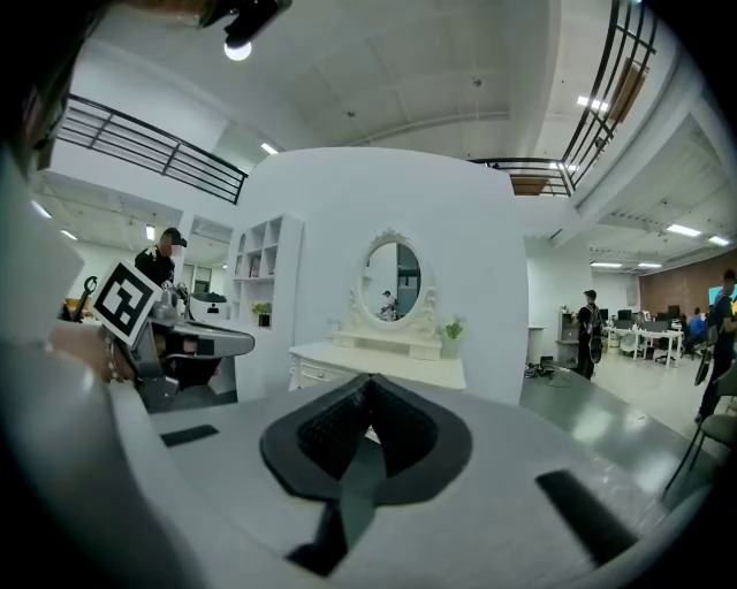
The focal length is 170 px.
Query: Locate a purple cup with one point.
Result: not in this picture
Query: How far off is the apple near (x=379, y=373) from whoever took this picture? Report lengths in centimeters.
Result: not visible
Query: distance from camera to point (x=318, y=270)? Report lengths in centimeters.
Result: 155 centimeters
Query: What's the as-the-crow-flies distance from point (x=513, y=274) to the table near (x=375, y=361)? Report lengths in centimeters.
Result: 96 centimeters
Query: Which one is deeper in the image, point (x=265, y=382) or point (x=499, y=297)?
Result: point (x=265, y=382)
